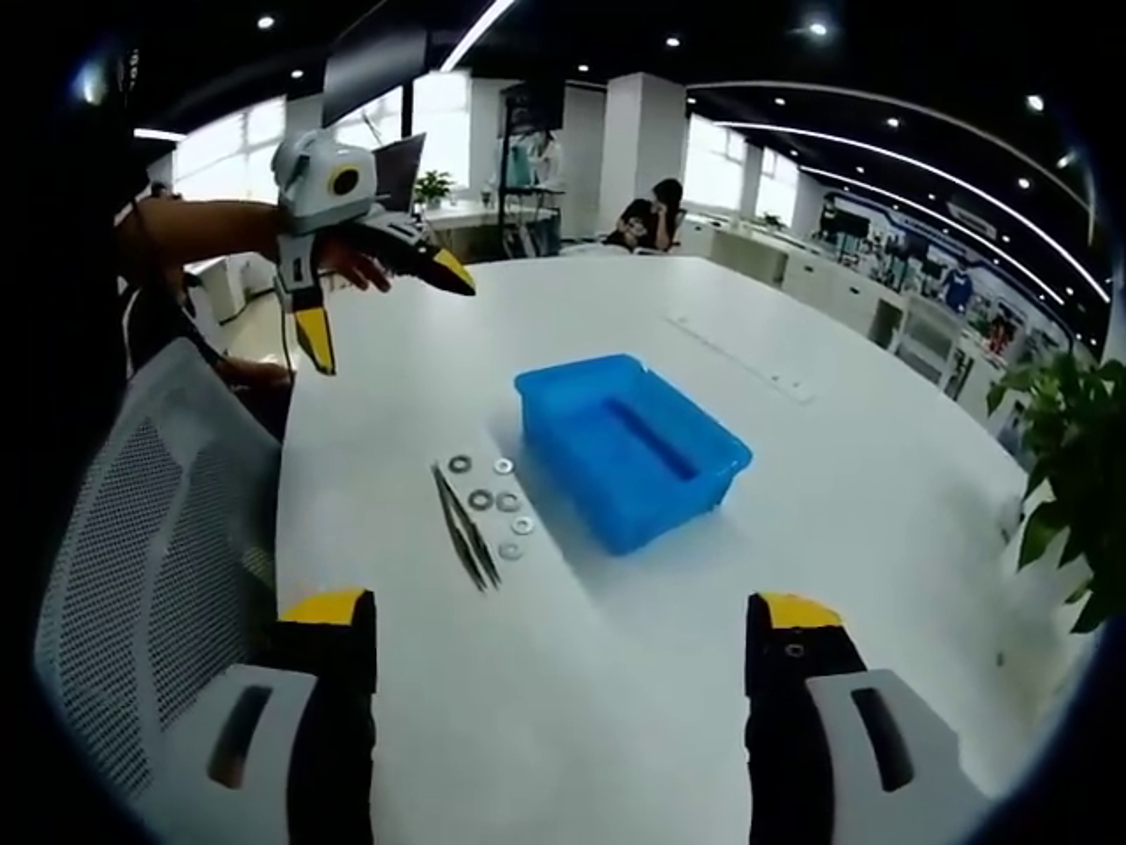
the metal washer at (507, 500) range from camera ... 0.271 meters
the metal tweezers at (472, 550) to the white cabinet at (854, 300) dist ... 2.604 meters
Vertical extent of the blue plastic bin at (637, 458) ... 0.053 meters
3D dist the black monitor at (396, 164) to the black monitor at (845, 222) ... 4.572 meters
